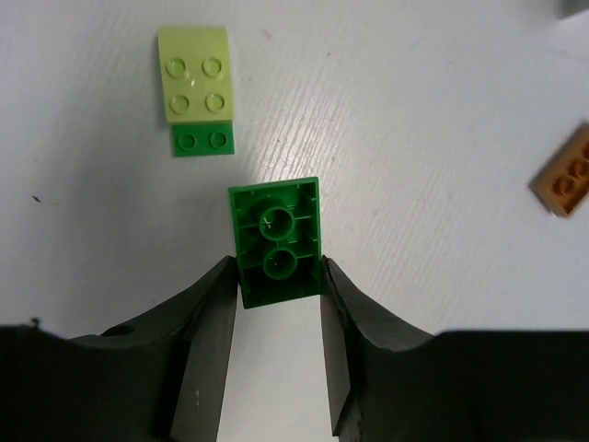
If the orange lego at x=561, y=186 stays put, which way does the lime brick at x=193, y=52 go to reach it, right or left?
Right.
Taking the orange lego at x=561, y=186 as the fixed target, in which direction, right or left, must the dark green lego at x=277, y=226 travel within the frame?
Right.
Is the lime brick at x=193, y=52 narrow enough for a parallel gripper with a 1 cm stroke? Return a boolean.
False
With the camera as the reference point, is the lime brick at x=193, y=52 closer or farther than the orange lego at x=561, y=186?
Closer.
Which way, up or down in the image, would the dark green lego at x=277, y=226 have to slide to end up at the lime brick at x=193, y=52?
Up.
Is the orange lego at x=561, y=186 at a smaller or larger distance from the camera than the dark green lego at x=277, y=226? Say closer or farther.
Farther.
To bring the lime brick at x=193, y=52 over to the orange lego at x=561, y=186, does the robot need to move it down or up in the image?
Down.
